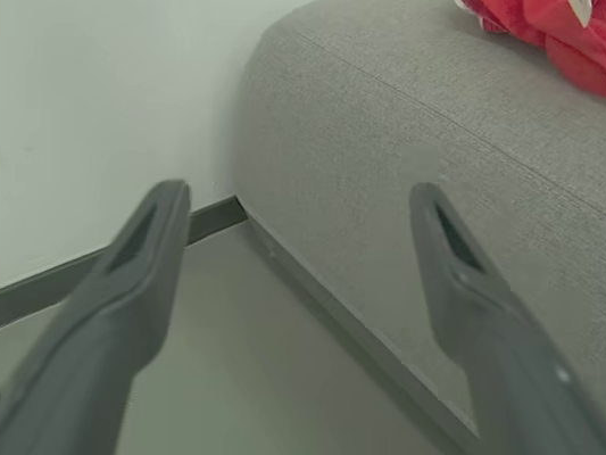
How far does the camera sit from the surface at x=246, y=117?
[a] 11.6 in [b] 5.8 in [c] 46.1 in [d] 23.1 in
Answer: d
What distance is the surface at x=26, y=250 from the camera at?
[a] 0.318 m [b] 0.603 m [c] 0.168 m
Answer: b
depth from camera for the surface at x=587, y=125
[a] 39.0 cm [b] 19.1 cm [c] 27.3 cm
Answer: a
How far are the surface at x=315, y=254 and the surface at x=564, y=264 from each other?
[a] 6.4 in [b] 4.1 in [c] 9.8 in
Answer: c
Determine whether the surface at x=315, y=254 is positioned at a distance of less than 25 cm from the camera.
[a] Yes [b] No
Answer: b
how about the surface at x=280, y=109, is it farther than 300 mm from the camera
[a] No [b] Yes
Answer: b
